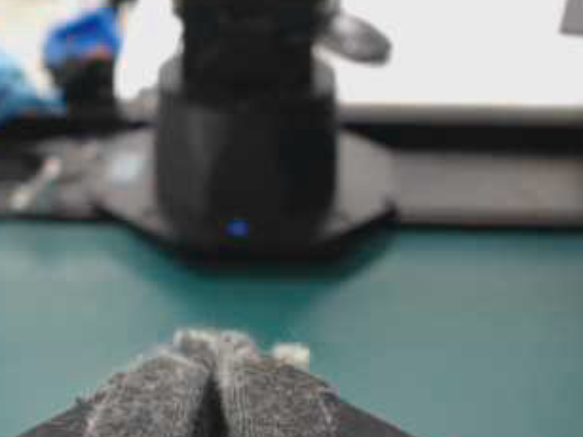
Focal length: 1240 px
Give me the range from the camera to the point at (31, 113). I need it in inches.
36.1 in
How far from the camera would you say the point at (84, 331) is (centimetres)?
69.7 cm
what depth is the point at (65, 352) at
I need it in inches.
26.7 in
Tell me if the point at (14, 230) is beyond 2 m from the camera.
no
